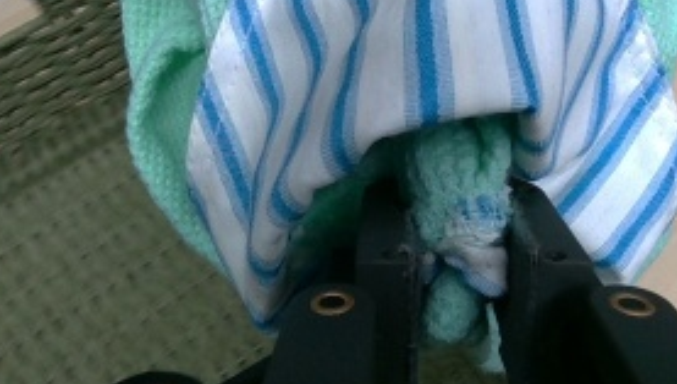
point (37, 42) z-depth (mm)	301
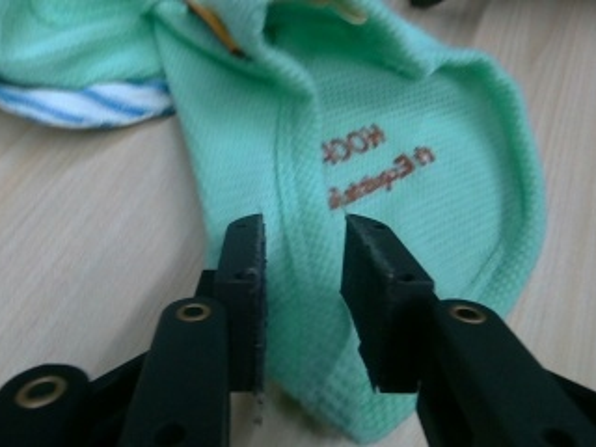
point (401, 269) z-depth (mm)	79
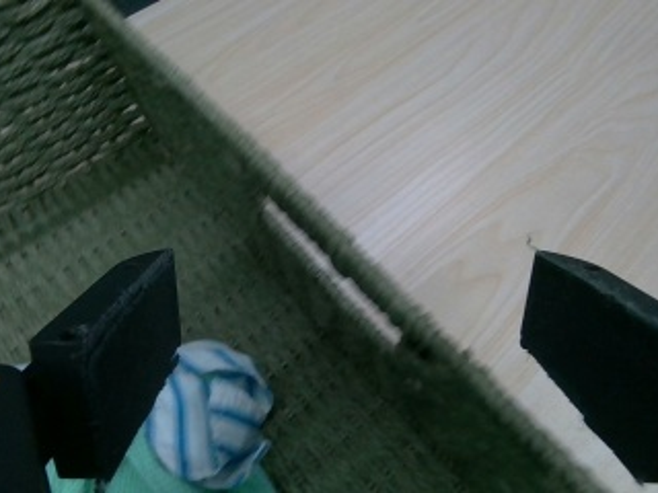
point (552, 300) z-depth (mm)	89
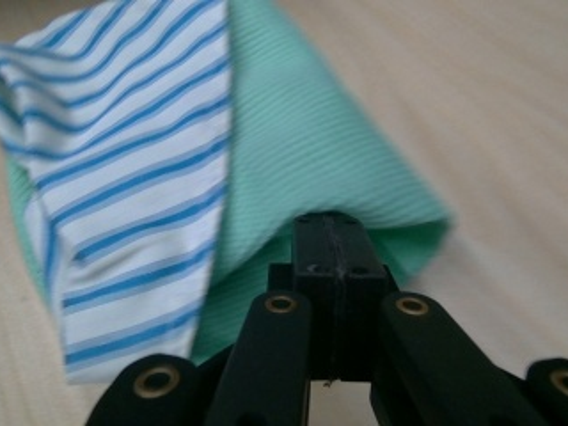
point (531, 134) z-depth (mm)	152
